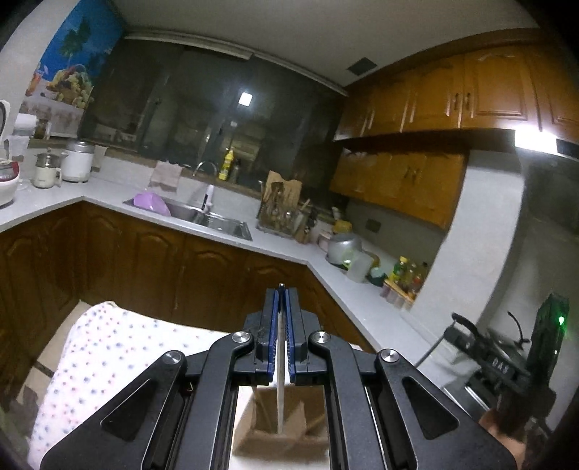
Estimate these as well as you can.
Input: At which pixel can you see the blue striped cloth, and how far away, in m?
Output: This photo doesn't show any blue striped cloth.
Input: What's the distance from my viewpoint to the point at x=135, y=77? Use m. Answer in a sentence.
Output: The image puts the point at x=135, y=77 at a depth of 1.28m.
Input: Along the viewing direction, how far away is the dotted floral cloth seen at x=108, y=347? Use m. Answer in a sentence.
Output: The image puts the dotted floral cloth seen at x=108, y=347 at a depth of 0.32m.
